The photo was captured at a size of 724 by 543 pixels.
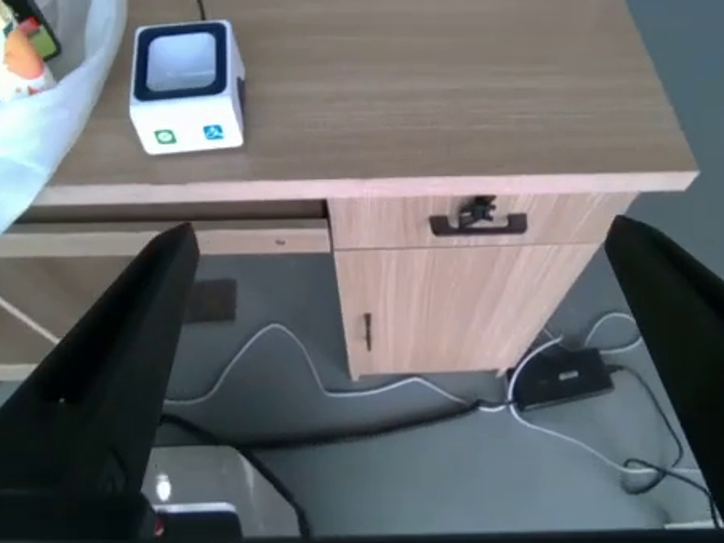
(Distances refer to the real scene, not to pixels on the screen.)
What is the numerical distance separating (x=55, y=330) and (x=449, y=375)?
80.7 centimetres

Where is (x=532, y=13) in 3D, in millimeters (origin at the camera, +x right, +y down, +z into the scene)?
(203, -307, 614)

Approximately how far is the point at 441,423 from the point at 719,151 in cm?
109.8

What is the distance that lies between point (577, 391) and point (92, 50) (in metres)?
1.106

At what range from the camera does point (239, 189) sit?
1.644 feet

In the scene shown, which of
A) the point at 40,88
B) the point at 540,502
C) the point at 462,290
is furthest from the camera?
the point at 540,502

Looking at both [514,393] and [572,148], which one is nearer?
[572,148]

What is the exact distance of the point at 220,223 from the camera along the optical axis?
586mm

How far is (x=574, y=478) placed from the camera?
109.5 centimetres

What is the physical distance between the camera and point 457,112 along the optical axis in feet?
1.780

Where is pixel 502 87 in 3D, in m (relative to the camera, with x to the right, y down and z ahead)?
(0.151, -0.199, 0.559)

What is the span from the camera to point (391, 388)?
1169mm

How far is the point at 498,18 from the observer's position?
0.611 m

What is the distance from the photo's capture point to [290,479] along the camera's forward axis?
108.3 centimetres

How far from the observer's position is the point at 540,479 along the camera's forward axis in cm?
109.4

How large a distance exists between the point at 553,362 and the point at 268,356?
648 mm

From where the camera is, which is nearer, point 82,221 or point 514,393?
point 82,221

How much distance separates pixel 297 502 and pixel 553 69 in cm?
91.2

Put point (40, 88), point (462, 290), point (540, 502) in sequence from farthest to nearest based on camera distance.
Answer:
1. point (540, 502)
2. point (462, 290)
3. point (40, 88)

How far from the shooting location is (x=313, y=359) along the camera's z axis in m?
1.166

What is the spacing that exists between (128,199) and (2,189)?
0.348 ft

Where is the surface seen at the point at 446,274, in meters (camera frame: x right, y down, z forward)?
(0.115, 0.004, 0.712)

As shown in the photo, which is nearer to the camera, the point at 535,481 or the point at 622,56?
the point at 622,56
